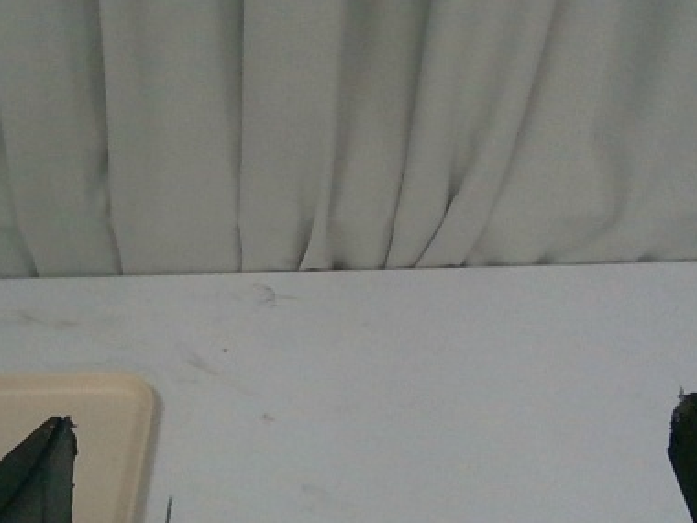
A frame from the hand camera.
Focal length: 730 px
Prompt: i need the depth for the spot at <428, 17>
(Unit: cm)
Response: 50.2 centimeters, roughly.

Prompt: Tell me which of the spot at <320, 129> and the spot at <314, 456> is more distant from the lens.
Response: Probably the spot at <320, 129>.

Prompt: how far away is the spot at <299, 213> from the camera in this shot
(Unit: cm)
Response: That's 58.6 centimeters.

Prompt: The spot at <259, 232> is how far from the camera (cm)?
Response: Roughly 59.8 centimeters.

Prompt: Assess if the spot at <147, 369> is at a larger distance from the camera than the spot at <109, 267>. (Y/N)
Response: N

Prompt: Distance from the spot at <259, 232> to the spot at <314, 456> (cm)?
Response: The distance is about 21.1 centimeters.

